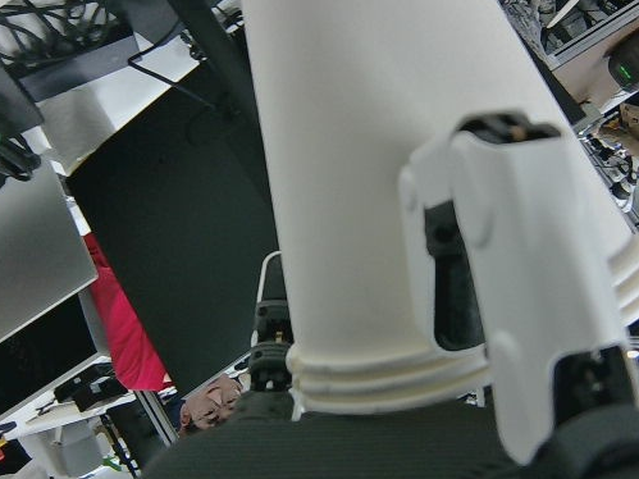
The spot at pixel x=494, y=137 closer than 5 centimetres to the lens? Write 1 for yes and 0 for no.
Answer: 0
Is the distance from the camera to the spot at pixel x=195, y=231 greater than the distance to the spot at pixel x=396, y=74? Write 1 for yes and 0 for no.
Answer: 1
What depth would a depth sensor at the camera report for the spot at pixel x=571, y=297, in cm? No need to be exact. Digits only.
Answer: 8
